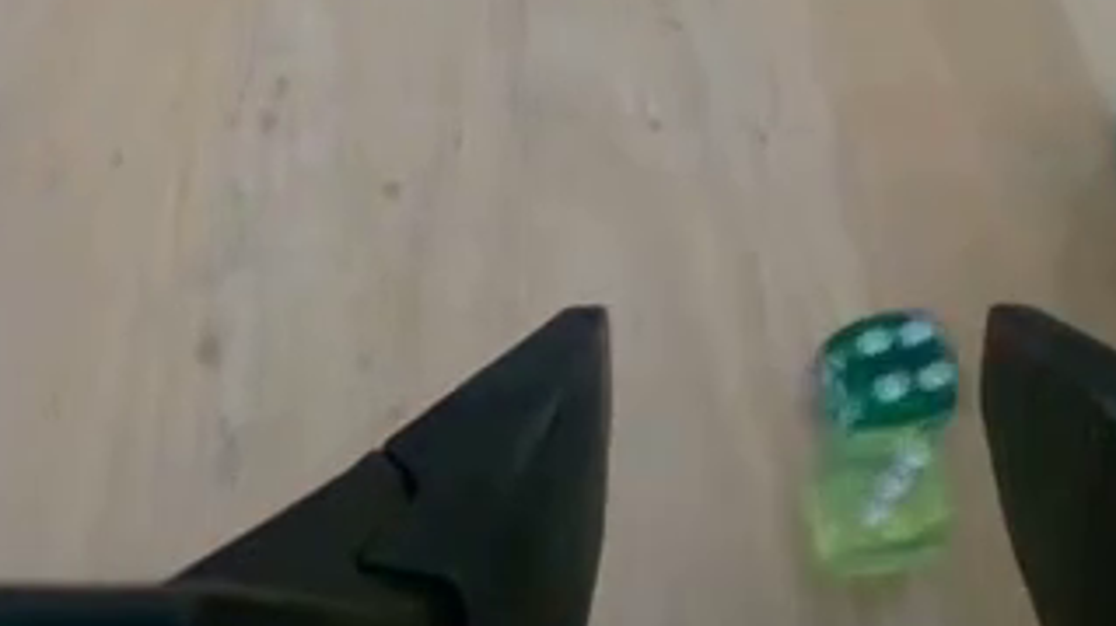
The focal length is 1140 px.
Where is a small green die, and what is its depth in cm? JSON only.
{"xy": [883, 361], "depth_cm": 13.9}
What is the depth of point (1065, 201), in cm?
17.2
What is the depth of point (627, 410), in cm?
14.1
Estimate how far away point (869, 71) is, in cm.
17.9
